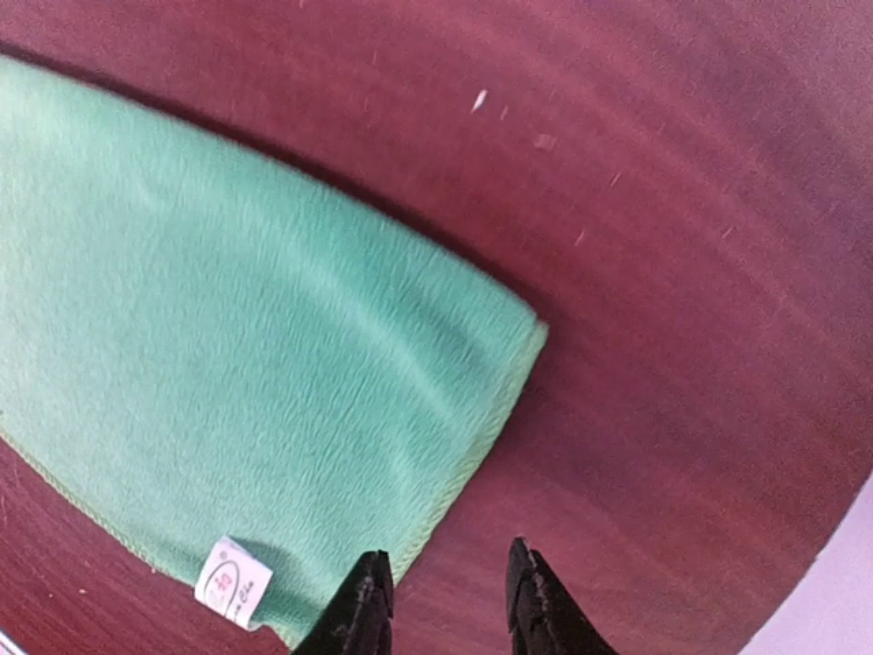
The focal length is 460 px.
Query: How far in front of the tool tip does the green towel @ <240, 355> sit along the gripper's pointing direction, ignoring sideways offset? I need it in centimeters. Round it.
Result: 6 cm.
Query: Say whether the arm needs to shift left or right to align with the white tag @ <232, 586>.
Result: Left.
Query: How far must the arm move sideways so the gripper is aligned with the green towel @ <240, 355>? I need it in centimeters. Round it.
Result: 7 cm to the left.
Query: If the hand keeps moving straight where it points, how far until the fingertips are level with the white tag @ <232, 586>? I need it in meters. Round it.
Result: 0.03 m.
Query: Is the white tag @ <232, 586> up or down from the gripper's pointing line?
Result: Down.
